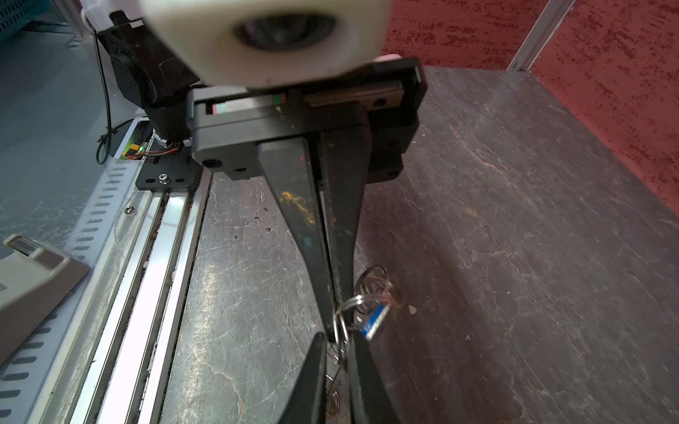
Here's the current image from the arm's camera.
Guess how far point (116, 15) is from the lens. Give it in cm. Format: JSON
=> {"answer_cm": 22.2}
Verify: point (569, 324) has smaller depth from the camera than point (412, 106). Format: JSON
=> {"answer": false}
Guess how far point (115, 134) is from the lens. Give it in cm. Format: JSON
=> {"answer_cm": 35.1}
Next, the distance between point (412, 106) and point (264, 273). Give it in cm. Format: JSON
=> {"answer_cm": 22.2}
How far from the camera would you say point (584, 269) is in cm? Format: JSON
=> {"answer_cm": 32.7}
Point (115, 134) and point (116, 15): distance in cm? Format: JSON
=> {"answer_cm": 18.7}
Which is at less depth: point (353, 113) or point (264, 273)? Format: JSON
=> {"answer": "point (353, 113)"}
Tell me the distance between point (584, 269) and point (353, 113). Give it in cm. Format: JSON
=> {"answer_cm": 39.6}
